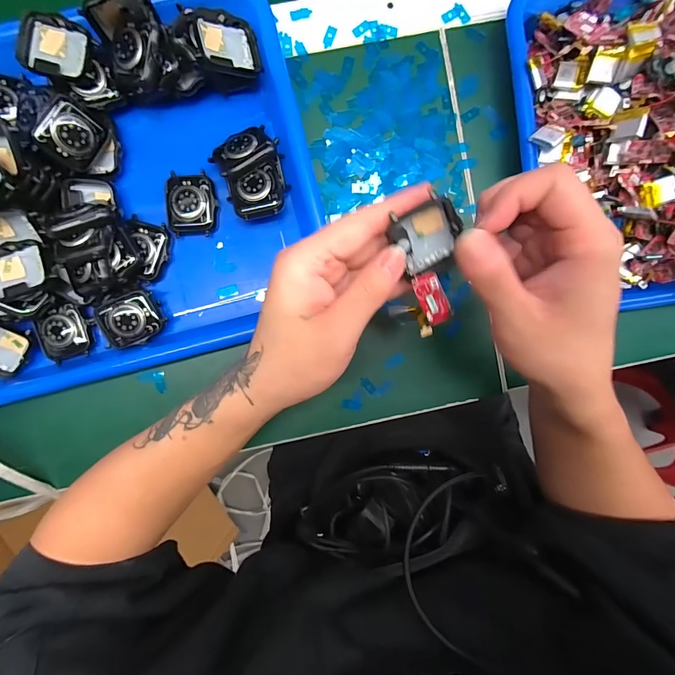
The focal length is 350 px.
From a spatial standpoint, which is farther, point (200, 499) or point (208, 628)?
point (200, 499)

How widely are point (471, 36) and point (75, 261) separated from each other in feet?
1.145

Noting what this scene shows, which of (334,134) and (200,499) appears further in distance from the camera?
(200,499)

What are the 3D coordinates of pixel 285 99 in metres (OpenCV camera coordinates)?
(-0.037, -0.171, 0.248)

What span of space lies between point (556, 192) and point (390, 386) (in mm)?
180

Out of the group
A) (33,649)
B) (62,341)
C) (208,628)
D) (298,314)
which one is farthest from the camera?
(62,341)

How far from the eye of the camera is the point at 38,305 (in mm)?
260

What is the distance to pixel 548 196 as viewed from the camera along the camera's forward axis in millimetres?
167

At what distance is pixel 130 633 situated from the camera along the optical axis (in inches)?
8.57

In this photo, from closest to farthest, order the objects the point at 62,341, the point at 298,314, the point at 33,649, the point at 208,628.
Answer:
the point at 298,314
the point at 33,649
the point at 208,628
the point at 62,341

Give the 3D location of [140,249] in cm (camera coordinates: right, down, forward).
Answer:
(-14.9, -6.7, 26.3)

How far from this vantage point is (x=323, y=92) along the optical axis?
274mm

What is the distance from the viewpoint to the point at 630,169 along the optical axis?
0.243 m

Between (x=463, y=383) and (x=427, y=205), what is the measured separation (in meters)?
0.170

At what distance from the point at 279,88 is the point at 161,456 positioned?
0.263 meters

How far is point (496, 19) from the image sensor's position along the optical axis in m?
0.273

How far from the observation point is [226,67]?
0.246 m

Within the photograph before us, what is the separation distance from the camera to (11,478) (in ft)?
0.885

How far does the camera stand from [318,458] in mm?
419

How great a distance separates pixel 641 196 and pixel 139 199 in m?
0.381

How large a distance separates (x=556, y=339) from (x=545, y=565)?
0.202m

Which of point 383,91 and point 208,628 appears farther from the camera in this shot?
point 383,91

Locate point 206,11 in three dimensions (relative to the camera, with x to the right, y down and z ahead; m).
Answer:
(-0.087, -0.218, 0.230)
